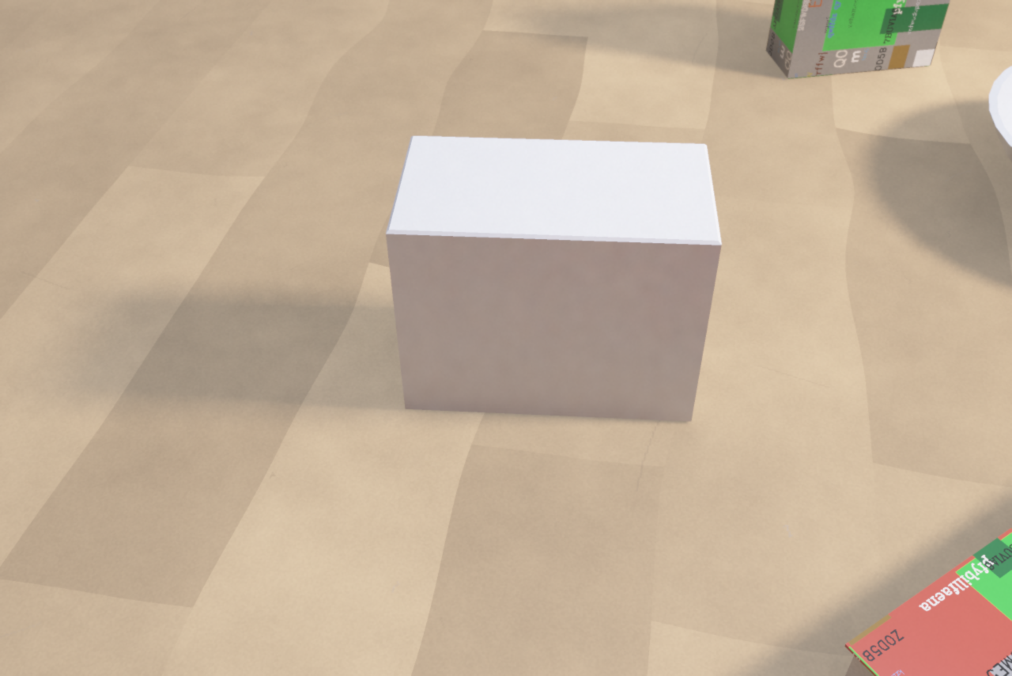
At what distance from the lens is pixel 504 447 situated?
29.0 cm

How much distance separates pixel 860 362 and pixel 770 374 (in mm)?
30

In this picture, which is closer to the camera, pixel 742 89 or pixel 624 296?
pixel 624 296

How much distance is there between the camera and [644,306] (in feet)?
0.876

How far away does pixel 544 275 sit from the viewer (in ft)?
0.860

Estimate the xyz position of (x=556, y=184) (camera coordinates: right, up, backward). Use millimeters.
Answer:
(14, 42, -271)

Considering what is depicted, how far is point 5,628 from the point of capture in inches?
9.74

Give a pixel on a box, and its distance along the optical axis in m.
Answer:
(553, 275), 0.262 m

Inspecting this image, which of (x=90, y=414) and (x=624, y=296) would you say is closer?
(x=624, y=296)

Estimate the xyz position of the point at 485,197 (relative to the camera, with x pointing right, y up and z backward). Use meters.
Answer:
(-0.005, 0.038, -0.267)

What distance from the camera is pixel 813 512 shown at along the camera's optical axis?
10.69 inches

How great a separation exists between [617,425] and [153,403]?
0.141 meters

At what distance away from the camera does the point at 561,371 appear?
0.285 meters

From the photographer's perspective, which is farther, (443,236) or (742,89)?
(742,89)

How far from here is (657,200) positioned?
0.265 m

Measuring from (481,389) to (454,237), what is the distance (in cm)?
5.5

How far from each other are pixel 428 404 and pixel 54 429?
0.366 ft

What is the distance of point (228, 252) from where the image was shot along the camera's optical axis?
14.17 inches
